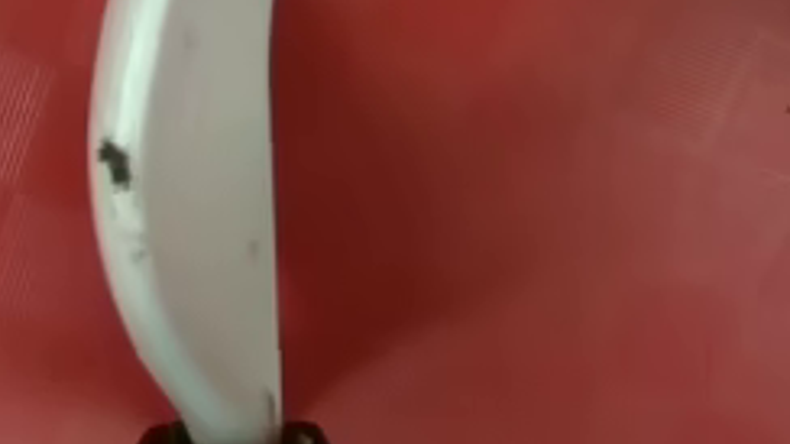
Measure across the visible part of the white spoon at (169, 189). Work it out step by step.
True size ≈ 1.5 cm
Endpoints: (91, 186), (269, 195)
Apparent size = √((269 - 91)² + (195 - 186)²) = 178 px
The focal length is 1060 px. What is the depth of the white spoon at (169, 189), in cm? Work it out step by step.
Distance = focal length × true size / apparent size = 1060 × 1.5 / 178 = 8.9 cm
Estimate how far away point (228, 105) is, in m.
0.087
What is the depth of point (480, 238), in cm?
10.0
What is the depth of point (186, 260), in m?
0.086
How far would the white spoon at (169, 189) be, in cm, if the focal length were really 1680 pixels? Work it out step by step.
Distance = focal length × true size / apparent size = 1680 × 1.5 / 178 = 14.2 cm
